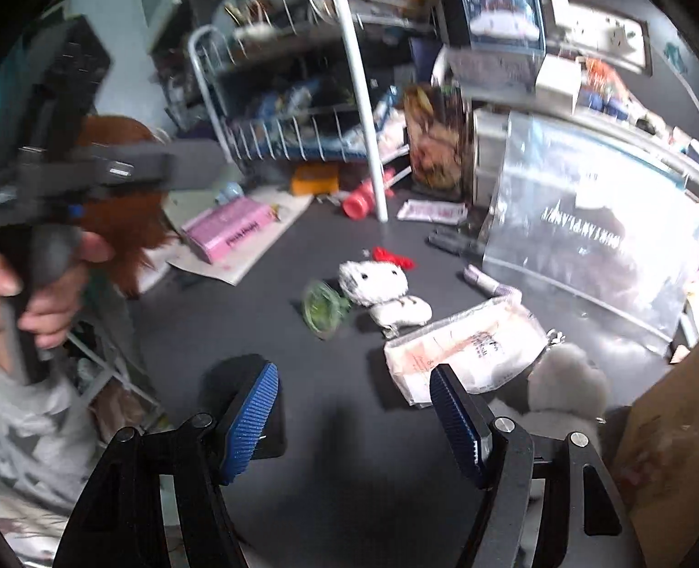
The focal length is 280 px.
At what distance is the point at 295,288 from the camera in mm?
284

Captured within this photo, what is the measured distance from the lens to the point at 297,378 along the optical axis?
208 mm

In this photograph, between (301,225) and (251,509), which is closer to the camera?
(251,509)

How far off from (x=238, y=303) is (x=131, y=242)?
0.210 metres

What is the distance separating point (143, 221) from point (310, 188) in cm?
26.0

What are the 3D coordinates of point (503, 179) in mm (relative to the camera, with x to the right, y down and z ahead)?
(139, -97, 216)

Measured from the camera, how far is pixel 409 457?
149mm

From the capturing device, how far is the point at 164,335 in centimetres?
27.2

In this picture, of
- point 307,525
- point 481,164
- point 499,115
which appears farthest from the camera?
point 481,164

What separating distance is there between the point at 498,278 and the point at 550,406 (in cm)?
14.2

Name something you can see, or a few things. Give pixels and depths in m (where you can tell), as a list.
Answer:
- fluffy white plush (570, 385): 0.107 m
- cardboard box (670, 418)
- red bow (393, 258): 0.247 m
- pink packet (465, 349): 0.178 m

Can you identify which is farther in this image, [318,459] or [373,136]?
[373,136]

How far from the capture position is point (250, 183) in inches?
19.19

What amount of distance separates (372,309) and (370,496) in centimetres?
13.5

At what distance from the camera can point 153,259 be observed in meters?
0.355

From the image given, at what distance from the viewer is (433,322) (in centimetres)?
22.1

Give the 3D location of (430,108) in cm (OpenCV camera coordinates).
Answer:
(9.8, -21.7, 28.6)

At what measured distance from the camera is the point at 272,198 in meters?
0.432
